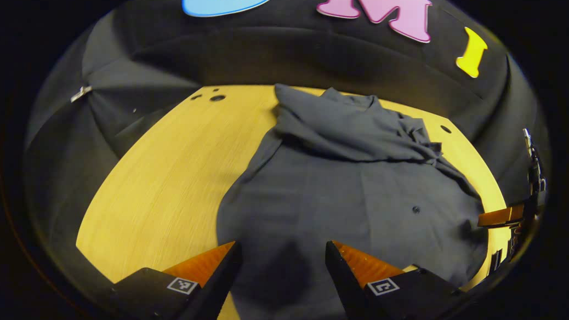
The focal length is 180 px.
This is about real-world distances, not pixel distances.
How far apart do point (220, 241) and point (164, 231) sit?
93 mm

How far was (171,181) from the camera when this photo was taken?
0.260m

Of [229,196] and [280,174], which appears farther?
[280,174]

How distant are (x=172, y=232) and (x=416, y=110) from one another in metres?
0.825

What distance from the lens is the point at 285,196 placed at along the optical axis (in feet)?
0.793

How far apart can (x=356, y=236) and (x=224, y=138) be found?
31.3 cm

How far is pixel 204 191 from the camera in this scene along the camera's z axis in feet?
0.812

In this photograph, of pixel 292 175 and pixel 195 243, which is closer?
pixel 195 243

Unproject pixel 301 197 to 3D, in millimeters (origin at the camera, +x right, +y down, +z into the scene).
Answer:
(24, 60, 241)

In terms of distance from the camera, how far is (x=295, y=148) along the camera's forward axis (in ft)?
1.047

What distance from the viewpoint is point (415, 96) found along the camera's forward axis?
0.489 meters

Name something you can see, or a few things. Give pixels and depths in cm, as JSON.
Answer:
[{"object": "shirt", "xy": [351, 202], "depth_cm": 23.4}]

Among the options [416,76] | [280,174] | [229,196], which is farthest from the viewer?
[416,76]

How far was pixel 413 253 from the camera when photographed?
16.1 cm

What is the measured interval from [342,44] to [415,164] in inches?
16.68

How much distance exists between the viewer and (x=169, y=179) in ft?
0.863

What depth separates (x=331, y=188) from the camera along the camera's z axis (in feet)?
0.832

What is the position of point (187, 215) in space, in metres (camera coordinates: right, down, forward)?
(-0.142, 0.089, 0.215)
